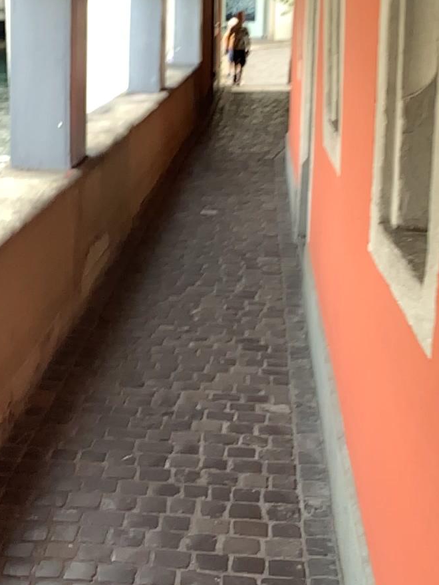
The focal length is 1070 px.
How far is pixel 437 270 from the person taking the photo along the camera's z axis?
1.69m

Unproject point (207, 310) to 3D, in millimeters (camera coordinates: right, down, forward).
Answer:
(-56, 80, 4927)

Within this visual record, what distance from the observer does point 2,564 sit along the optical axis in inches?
109

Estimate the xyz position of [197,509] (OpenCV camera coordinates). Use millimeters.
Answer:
(-65, 634, 3135)

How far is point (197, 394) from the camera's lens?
399cm

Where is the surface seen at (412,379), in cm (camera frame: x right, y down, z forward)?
(33, 15, 189)

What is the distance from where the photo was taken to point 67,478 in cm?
329

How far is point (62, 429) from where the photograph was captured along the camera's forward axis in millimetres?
3653

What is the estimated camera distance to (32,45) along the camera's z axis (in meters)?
4.77

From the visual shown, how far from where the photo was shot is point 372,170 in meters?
2.58

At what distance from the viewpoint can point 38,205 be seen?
4098mm

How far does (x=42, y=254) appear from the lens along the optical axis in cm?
417
